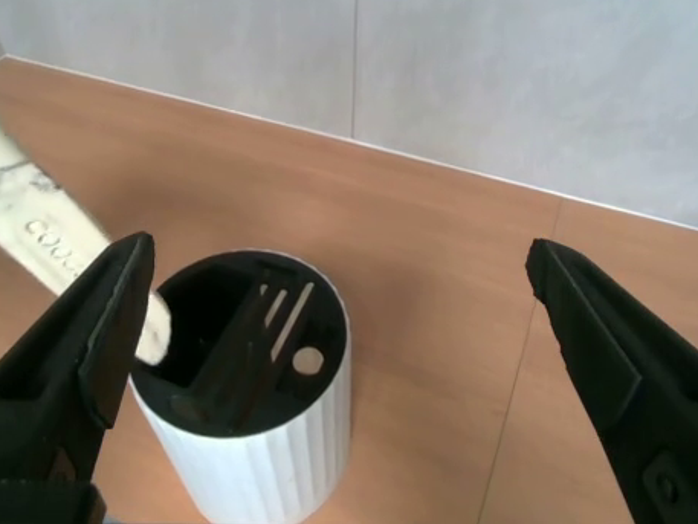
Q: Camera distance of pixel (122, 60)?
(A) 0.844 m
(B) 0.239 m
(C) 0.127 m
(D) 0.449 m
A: A
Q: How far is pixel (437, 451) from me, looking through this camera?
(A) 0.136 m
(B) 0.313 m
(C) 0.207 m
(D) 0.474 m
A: D
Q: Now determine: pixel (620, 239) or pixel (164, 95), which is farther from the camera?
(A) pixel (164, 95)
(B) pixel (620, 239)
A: A
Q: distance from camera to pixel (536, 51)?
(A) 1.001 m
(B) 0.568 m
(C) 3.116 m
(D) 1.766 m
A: B
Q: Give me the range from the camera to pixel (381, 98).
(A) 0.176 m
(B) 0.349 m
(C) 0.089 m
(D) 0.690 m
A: D
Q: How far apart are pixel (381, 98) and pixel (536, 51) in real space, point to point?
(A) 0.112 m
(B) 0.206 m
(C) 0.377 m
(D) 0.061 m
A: B
